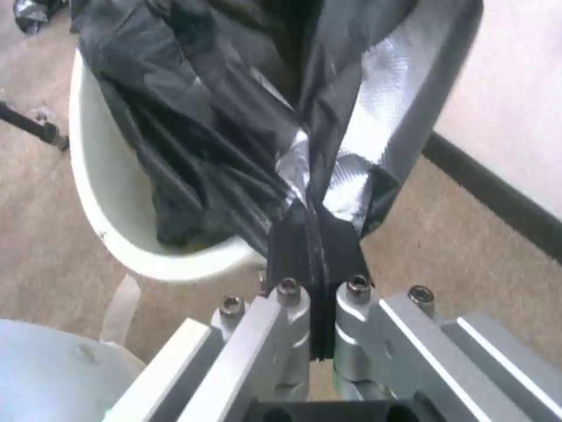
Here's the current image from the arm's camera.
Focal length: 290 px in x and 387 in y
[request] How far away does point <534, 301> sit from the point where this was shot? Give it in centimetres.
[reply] 49.2 cm
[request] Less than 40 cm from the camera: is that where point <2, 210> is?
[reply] No
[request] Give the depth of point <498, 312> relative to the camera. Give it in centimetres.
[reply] 49.1 cm
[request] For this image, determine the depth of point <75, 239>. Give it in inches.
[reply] 24.1 in
